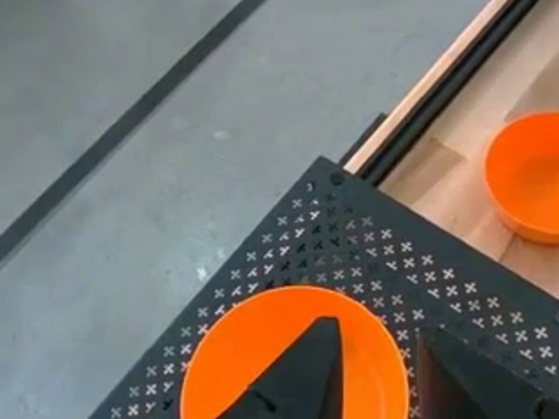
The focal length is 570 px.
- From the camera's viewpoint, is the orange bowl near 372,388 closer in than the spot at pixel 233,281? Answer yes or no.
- Yes.
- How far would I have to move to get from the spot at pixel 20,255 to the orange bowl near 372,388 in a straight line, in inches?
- They're about 63.1 in apart.
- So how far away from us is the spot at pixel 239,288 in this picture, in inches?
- Its depth is about 14.7 in.
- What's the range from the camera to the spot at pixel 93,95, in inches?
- It's 75.7 in away.
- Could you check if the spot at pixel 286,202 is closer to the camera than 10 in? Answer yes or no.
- No.
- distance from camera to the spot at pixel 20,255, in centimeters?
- That's 168.1 cm.
